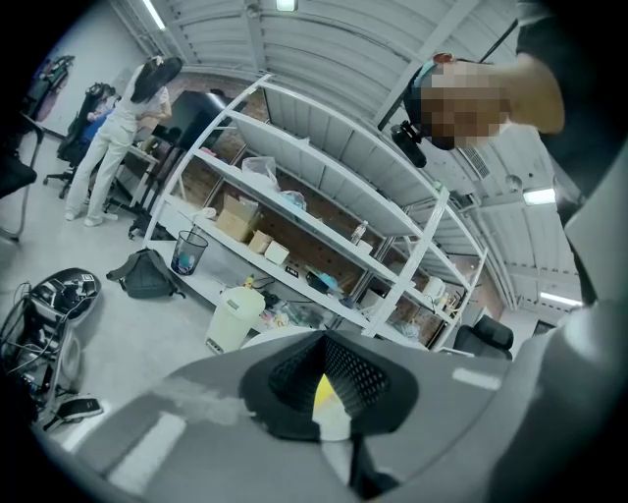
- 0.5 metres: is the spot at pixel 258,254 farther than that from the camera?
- Yes
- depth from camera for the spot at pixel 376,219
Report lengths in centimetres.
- Approx. 130.5 centimetres
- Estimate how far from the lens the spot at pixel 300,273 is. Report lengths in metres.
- Approx. 1.275 metres
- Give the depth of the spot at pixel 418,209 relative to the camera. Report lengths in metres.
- Approx. 1.427 metres
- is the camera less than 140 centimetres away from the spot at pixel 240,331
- Yes
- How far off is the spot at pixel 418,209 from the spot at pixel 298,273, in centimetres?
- Approx. 145.4 centimetres
